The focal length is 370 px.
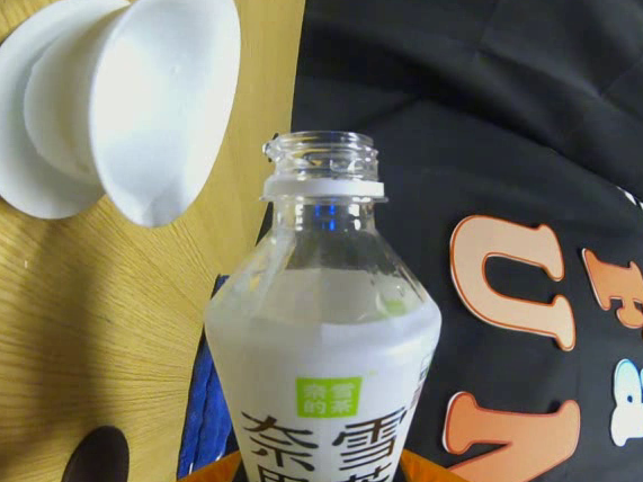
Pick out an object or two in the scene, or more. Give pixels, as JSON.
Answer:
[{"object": "water bottle", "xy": [324, 372]}, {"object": "teacup", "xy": [155, 90]}, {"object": "dark round coaster", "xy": [92, 471]}]

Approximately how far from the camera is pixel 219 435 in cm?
35.2

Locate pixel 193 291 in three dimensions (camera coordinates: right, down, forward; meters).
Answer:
(-0.120, 0.051, 0.319)

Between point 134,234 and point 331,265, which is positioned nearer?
point 331,265

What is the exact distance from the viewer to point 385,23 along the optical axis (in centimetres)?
79.9

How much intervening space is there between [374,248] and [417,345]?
0.03 m

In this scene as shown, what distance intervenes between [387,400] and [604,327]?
936mm

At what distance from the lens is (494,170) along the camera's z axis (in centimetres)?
78.9

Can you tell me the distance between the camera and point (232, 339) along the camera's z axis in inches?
2.64

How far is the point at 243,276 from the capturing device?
3.06 inches

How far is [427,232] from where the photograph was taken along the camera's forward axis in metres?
0.67

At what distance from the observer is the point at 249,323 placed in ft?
0.22

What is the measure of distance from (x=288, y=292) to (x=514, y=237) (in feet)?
2.58

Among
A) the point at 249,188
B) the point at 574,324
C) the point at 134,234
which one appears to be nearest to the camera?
the point at 134,234

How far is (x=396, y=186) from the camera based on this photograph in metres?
0.70

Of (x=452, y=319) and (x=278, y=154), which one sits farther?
(x=452, y=319)

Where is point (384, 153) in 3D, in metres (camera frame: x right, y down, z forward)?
(0.130, -0.209, 0.726)

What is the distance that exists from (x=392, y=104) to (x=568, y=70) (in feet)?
2.10
